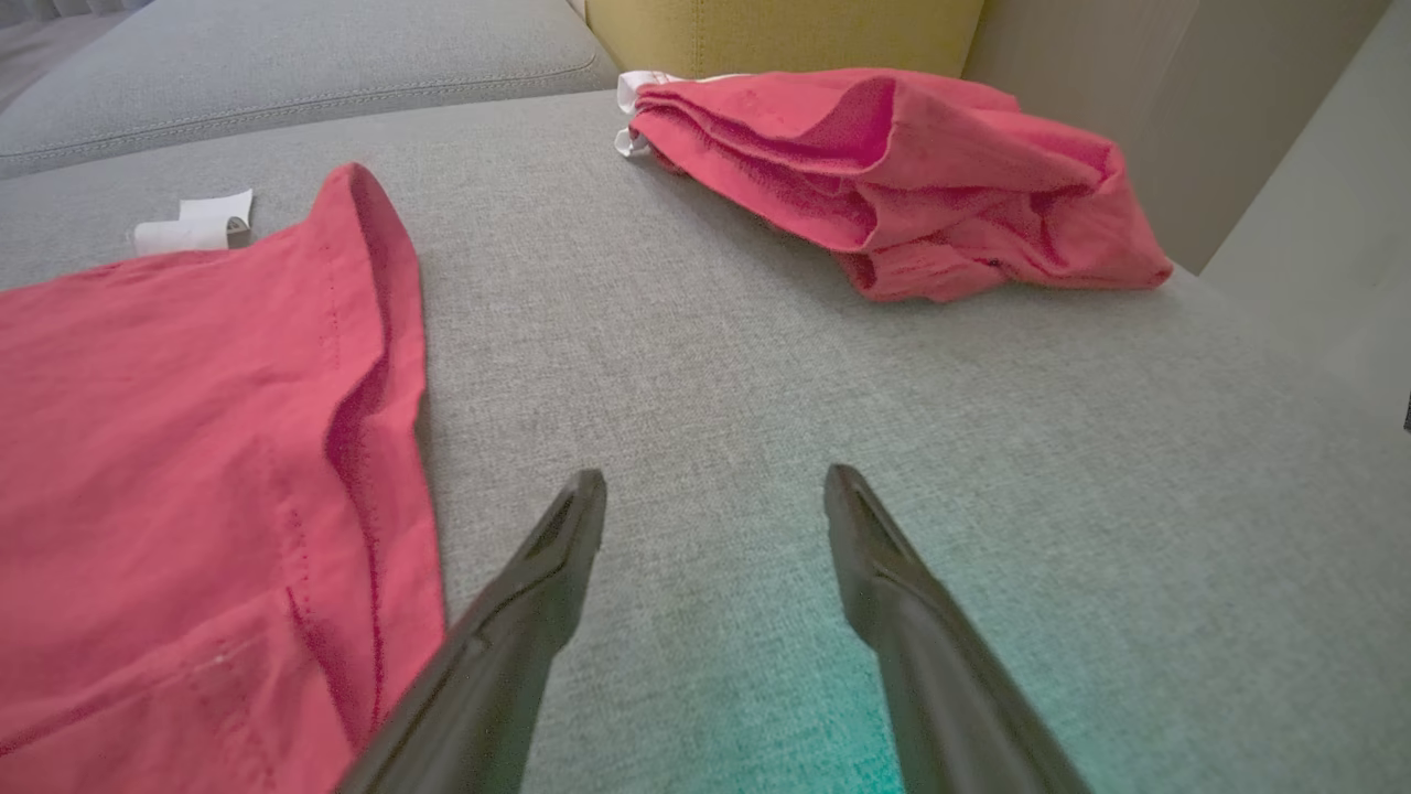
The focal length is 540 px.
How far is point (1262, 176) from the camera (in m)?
0.492
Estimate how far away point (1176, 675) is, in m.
0.110
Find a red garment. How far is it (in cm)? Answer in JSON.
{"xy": [957, 194], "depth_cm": 16.0}
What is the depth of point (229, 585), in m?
0.100
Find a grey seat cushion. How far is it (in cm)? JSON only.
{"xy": [1149, 503], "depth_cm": 13.6}
